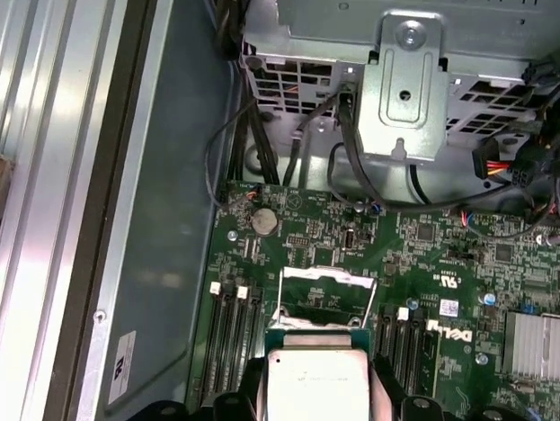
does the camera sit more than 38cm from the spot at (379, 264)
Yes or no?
No.
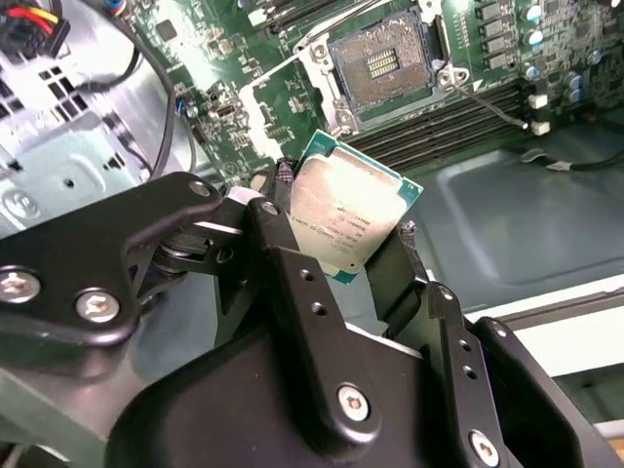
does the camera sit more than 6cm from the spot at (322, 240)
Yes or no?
Yes.
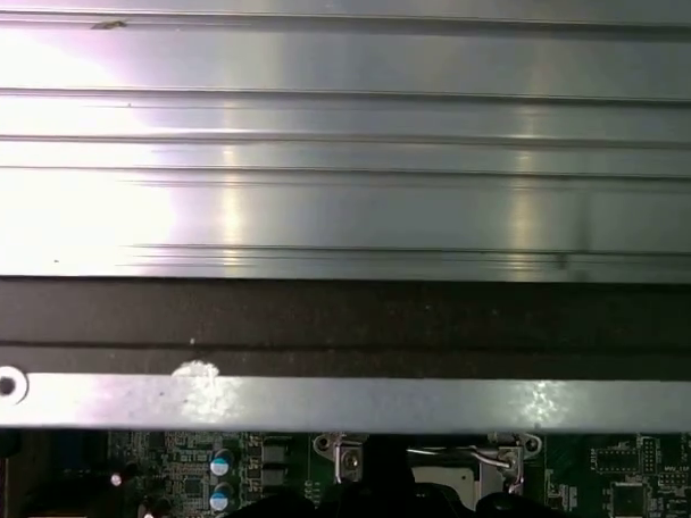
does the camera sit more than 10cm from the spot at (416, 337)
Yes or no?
No.
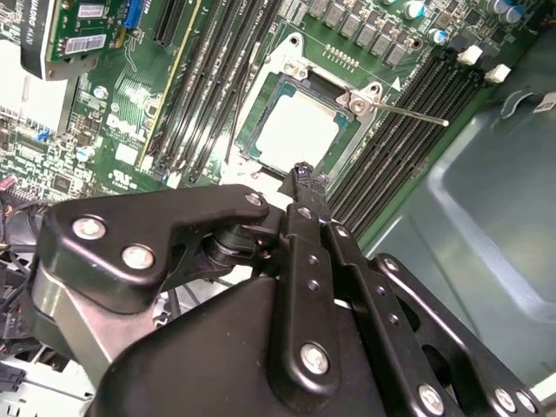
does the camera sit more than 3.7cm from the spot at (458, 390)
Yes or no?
Yes.
